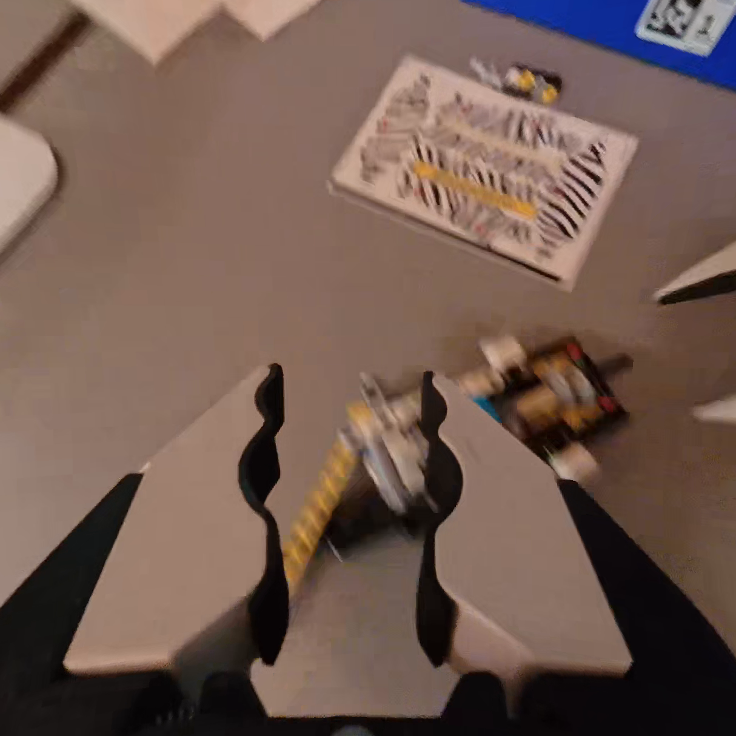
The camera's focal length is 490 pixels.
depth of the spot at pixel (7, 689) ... 5.4 cm.
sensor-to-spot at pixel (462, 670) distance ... 7.1 cm.
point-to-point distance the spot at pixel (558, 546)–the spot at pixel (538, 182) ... 25.8 cm.
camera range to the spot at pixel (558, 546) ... 7.7 cm.
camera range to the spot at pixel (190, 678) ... 5.8 cm.
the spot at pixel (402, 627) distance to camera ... 20.5 cm.
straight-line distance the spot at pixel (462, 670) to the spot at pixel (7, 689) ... 6.1 cm.
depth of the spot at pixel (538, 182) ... 29.0 cm.
